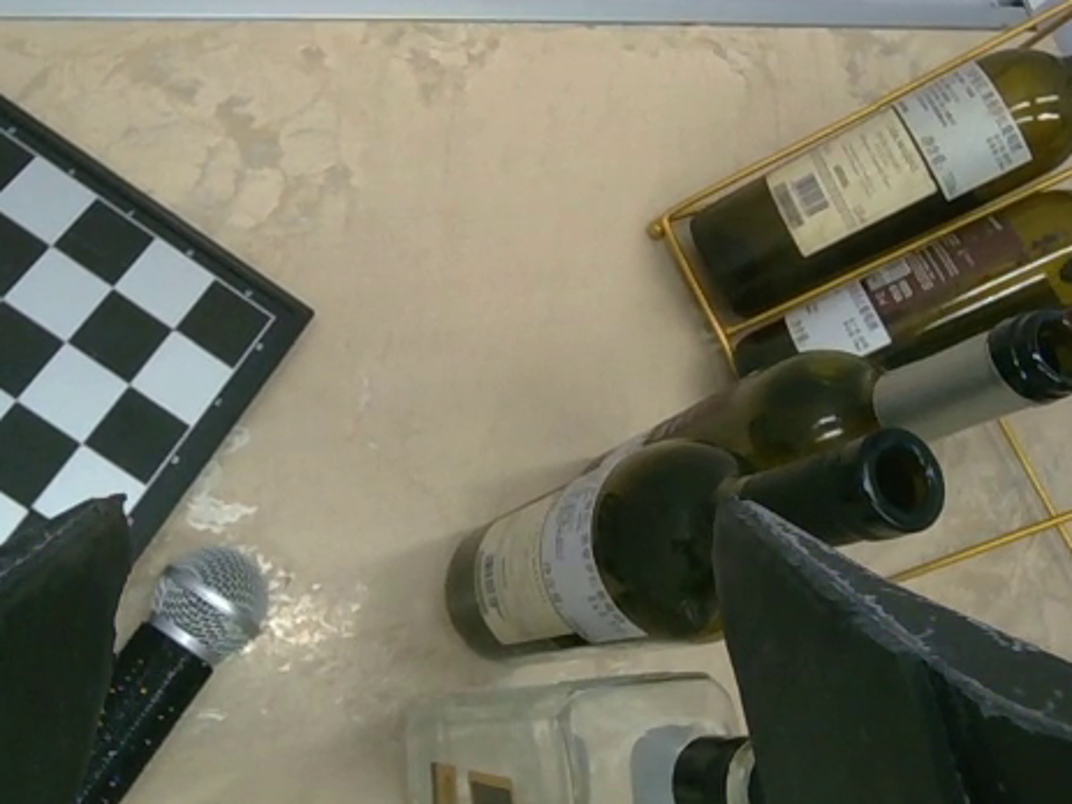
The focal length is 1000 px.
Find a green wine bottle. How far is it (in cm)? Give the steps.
Position in the image: (584, 573)
Endpoints: (687, 442), (703, 640)
Size in the image = √((703 - 687)² + (640 - 442)²) = 199 px
True size ≈ 6.9 cm
Depth = focal length × true size / size in the image = 1000 × 6.9 / 199 = 34.7 cm
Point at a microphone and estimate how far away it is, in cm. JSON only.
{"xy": [209, 603], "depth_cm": 42.5}
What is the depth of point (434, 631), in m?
0.505
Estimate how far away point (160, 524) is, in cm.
45.7
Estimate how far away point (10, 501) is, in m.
0.439
